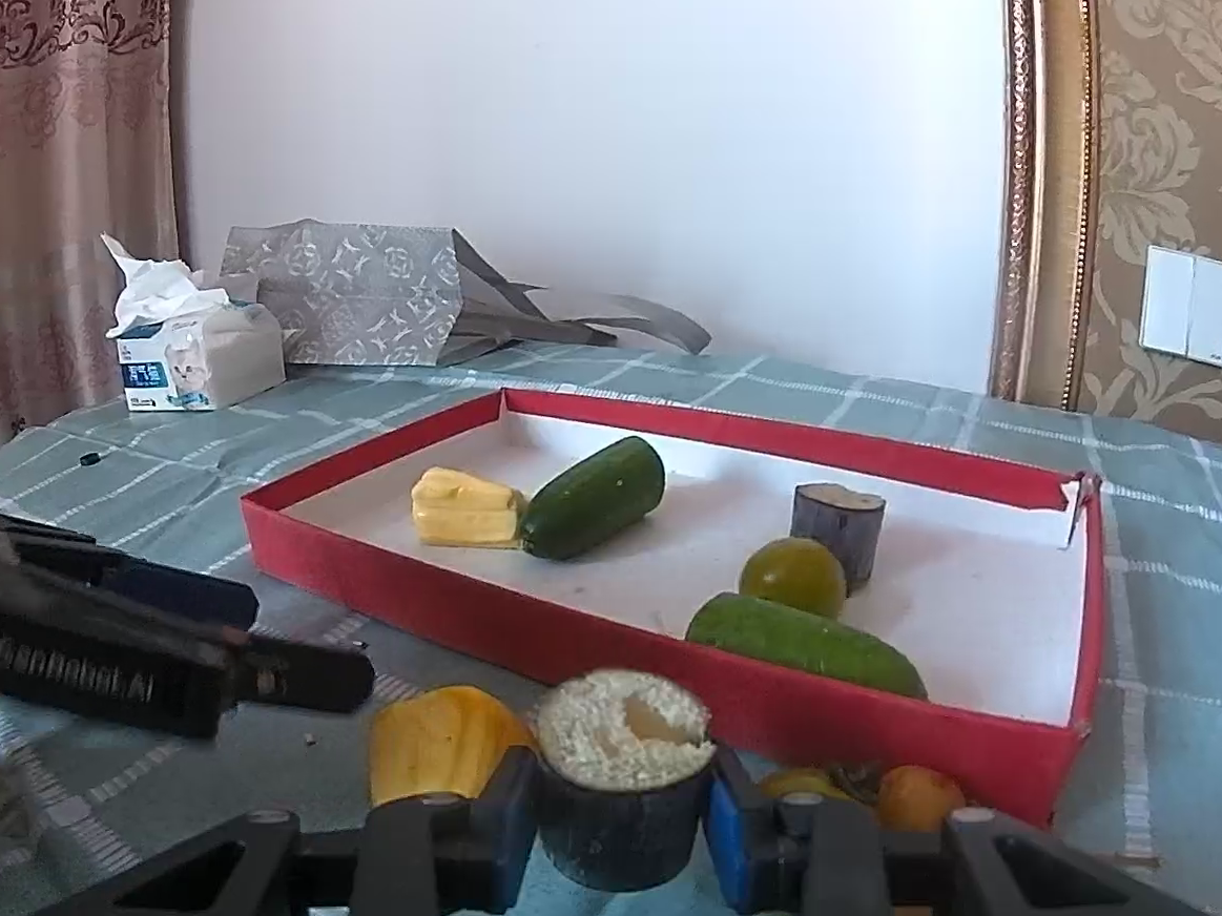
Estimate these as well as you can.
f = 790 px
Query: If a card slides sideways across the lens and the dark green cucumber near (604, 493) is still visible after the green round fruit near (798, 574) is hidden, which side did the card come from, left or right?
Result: Right.
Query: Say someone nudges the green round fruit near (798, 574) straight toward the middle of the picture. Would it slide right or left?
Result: Left.
